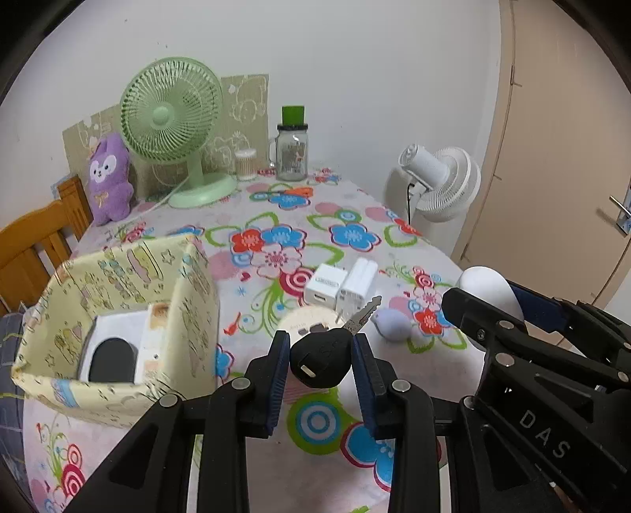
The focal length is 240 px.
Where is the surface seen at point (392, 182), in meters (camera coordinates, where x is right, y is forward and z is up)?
(0.286, 0.854, 0.361)

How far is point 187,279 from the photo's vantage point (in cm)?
16.4

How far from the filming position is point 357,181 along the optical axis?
798 millimetres

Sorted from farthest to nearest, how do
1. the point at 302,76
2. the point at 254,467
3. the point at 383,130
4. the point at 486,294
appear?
1. the point at 383,130
2. the point at 302,76
3. the point at 254,467
4. the point at 486,294

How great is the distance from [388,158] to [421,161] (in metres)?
0.174

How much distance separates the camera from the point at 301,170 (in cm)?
54.1

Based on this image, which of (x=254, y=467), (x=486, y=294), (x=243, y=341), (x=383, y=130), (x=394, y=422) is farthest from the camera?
(x=383, y=130)

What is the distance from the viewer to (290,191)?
1.661 ft

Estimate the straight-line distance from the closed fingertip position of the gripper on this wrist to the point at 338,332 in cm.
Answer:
1.2

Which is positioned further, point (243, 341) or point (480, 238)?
point (480, 238)

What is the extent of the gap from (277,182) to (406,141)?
53.8cm

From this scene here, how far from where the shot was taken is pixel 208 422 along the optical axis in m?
0.056

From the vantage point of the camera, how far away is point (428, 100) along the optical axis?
0.655m

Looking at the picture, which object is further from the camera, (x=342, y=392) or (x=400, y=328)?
(x=400, y=328)

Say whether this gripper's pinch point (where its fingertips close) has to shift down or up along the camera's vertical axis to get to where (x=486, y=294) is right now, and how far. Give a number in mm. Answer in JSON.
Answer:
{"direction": "up", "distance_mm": 24}

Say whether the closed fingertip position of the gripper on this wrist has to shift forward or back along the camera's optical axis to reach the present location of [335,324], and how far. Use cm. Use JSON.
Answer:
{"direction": "forward", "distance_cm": 11.3}

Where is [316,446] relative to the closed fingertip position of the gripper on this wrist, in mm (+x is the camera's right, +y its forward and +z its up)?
(-1, 29, -102)

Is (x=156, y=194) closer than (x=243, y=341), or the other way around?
(x=243, y=341)

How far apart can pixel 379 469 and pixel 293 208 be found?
1.399 feet

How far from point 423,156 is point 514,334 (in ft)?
2.380

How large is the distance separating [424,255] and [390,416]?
333 millimetres

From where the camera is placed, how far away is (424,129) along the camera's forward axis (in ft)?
2.417

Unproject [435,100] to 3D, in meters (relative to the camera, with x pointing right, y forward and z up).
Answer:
(0.445, 0.659, 0.667)

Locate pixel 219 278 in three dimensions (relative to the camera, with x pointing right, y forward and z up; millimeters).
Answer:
(-130, 299, -3)

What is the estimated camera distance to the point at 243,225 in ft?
1.310

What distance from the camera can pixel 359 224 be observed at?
411 mm

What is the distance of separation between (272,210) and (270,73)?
40.6 cm
